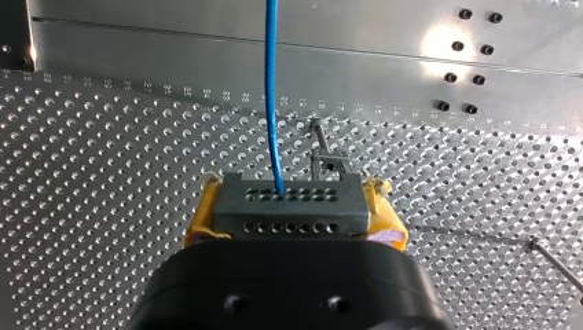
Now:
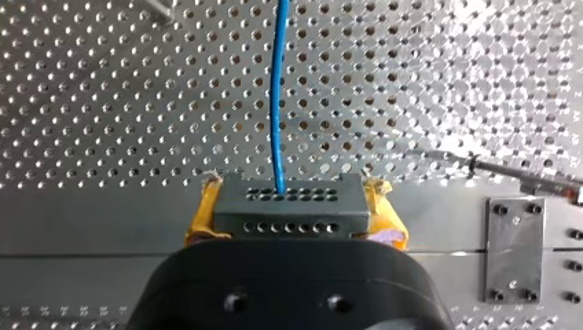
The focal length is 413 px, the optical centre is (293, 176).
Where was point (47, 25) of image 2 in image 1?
out of view
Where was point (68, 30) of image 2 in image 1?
out of view
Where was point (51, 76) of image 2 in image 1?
out of view
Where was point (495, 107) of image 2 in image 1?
out of view
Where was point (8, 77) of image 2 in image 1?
out of view
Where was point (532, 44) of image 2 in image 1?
out of view
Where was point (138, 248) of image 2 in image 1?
[279, 45]
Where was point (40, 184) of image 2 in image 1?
out of view
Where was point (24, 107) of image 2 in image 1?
out of view
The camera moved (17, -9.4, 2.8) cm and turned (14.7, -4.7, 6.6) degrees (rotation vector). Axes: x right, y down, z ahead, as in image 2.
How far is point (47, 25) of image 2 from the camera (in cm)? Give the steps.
In image 1: out of view, so can't triangulate
Estimated depth ≈ 39.6 cm
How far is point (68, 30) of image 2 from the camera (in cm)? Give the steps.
In image 1: out of view, so can't triangulate
Estimated depth ≈ 39.7 cm
